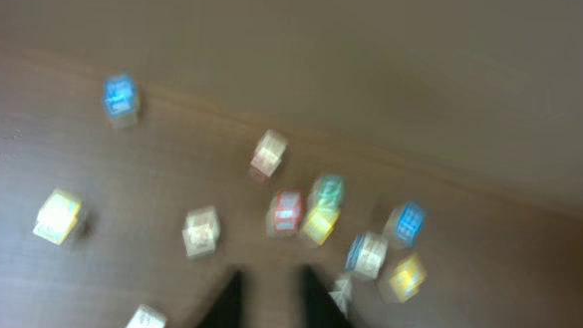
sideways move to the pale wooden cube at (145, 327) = left 12.3 centimetres
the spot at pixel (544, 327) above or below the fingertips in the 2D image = below
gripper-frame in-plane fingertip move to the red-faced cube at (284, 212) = right 0.9 centimetres / down 14.8 centimetres
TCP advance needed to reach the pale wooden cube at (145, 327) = 13.1 centimetres
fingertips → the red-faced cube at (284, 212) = 29.1 centimetres
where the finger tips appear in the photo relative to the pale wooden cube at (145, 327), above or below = above
